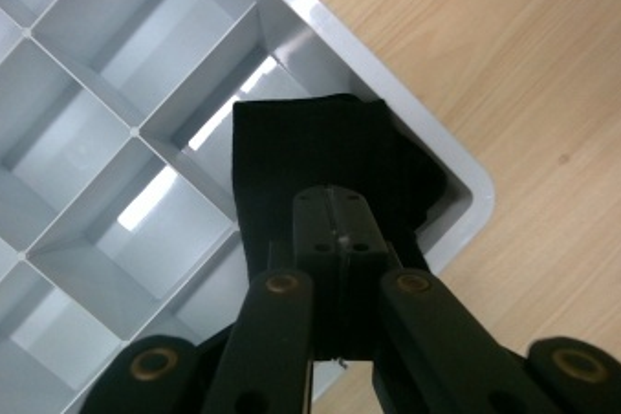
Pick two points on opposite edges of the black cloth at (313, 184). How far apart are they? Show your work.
Physical span ≈ 8.3 cm
Opposite edges: (233, 189), (443, 178)
Span in pixels = √((443 - 233)² + (189 - 178)²) = 210 px
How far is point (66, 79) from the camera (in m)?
0.208
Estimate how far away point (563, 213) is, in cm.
23.5
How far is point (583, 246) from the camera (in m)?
0.237
